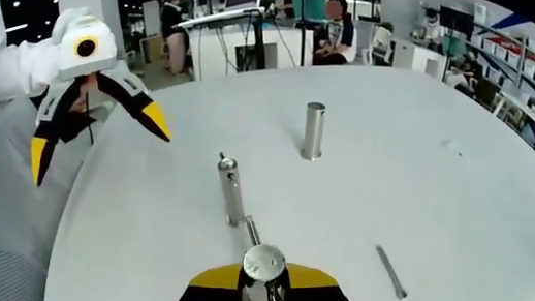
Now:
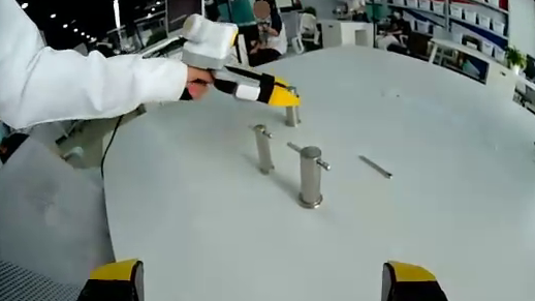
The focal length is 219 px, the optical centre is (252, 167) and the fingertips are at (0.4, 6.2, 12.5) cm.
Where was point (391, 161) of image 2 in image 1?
[413, 270]
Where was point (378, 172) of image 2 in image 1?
[392, 283]
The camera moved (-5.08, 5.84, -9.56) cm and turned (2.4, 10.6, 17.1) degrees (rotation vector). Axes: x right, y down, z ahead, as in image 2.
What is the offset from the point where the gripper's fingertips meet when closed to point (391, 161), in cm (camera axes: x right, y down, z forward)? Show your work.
Match in image 1: (413, 270)
Lens distortion: too large to triangulate
Depth ≈ 24.9 cm
Right of the camera ≈ 18.5 cm
Down from the camera ≈ -0.8 cm
Offset = (right, down, depth) - fingertips = (18.5, -0.8, 24.9) - (0.4, 6.2, 12.5) = (18.1, -7.0, 12.4) cm
Would the fingertips close on that exact spot? no
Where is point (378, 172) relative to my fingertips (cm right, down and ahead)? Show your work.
Match in image 1: (392, 283)
Lens distortion: too large to triangulate
Depth ≈ 24.0 cm
Right of the camera ≈ 15.6 cm
Down from the camera ≈ 0.6 cm
Offset = (right, down, depth) - fingertips = (15.6, 0.6, 24.0) - (0.4, 6.2, 12.5) = (15.2, -5.6, 11.5) cm
Would the fingertips close on that exact spot? no
